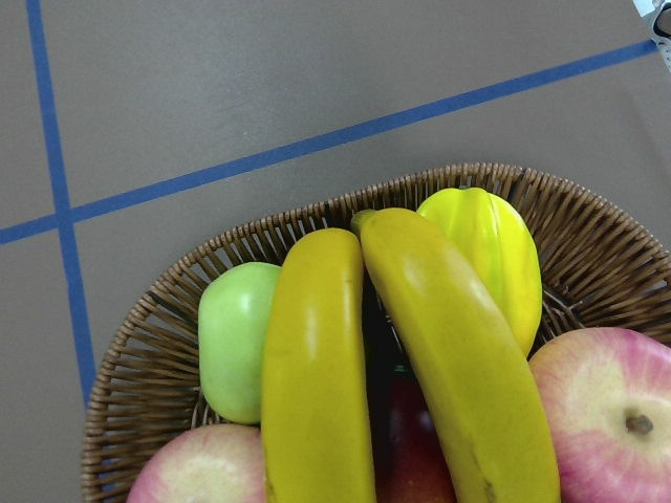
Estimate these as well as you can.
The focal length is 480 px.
Prompt: From the camera's point of view, how much farther is the surface at (355, 23) than the surface at (645, 355)? Answer in centimeters.
Response: 12.9 centimeters

Prompt: depth from camera for the surface at (145, 89)
Answer in centimeters.
Response: 32.5 centimeters

Prompt: How far is the surface at (145, 89) located from the surface at (355, 23)? Answer in centimeters.
Response: 15.0 centimeters

Prompt: Tell me: the surface at (601, 248) or the surface at (239, 476), which is nearer the camera?
Response: the surface at (239, 476)

Prompt: Determine whether the surface at (48, 352) or the surface at (253, 354) is closer to the camera.
Response: the surface at (253, 354)

Prompt: Measure the straight-line distance from the surface at (239, 476) to the surface at (253, 354). Answer in centimeters.
Response: 4.9 centimeters

